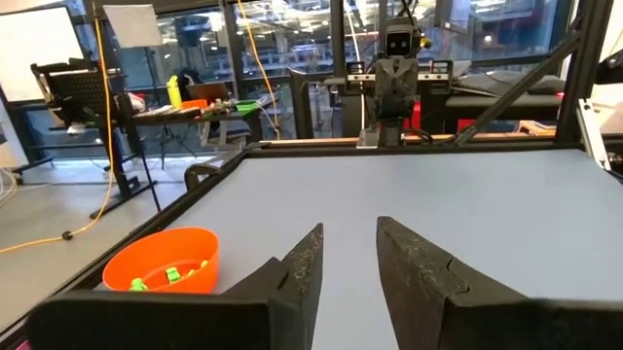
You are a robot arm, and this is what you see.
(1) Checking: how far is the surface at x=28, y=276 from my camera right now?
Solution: 2000 millimeters
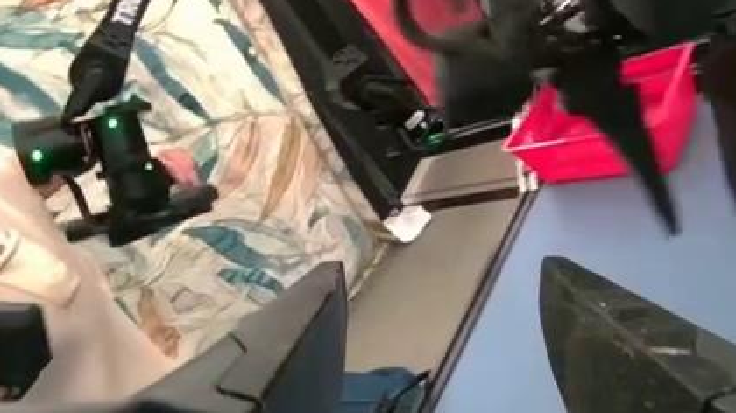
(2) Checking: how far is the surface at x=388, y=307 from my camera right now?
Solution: 1977 millimeters
